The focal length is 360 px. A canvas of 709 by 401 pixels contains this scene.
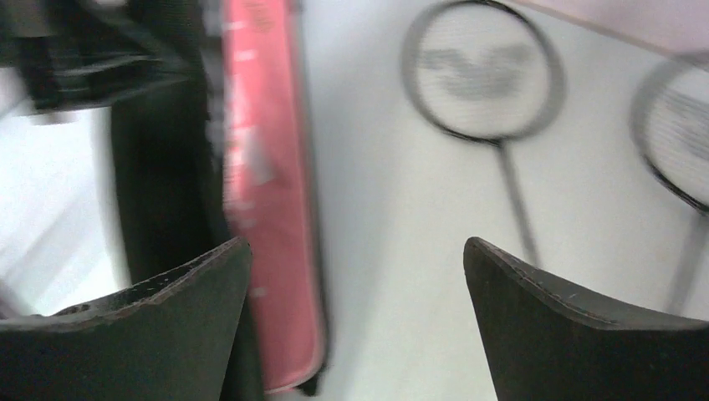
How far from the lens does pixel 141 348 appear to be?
75mm

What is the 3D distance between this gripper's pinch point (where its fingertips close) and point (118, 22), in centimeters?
19.5

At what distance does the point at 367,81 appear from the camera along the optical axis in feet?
1.635

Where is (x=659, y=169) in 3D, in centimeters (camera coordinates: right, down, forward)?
(35.6, -3.8, 42.0)

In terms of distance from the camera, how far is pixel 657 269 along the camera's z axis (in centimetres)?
38.1

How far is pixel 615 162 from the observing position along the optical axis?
0.427 meters

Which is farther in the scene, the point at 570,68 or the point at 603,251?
the point at 570,68

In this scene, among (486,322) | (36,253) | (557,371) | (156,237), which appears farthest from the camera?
(36,253)

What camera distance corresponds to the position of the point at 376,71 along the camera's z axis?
503mm

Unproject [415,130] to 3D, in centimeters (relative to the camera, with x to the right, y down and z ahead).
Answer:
(7.5, -9.1, 46.5)

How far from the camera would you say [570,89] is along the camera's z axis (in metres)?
0.467

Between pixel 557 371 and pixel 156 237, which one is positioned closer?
pixel 557 371

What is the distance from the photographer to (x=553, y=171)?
1.409 feet

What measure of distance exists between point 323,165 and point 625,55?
17.06 inches

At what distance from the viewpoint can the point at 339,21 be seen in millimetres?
543

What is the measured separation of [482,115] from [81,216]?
0.533 meters

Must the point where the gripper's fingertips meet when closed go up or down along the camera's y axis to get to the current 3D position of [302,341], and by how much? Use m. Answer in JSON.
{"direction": "down", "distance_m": 0.120}

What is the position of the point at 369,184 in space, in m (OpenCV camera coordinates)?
(0.014, -0.021, 0.444)

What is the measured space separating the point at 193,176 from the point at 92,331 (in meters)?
0.256

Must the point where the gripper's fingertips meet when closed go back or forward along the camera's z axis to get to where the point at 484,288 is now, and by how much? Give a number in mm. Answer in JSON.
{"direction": "back", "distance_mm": 26}

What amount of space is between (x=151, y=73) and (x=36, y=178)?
1.271 ft

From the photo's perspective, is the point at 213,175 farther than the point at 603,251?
No

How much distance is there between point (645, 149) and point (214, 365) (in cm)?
51.8

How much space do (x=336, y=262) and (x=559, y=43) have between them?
43.0 cm

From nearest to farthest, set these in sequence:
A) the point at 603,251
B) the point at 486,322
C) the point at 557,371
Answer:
the point at 557,371 → the point at 486,322 → the point at 603,251

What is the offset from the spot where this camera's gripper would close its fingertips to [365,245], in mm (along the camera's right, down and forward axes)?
(10, 33, 267)

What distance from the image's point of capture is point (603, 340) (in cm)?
6.3
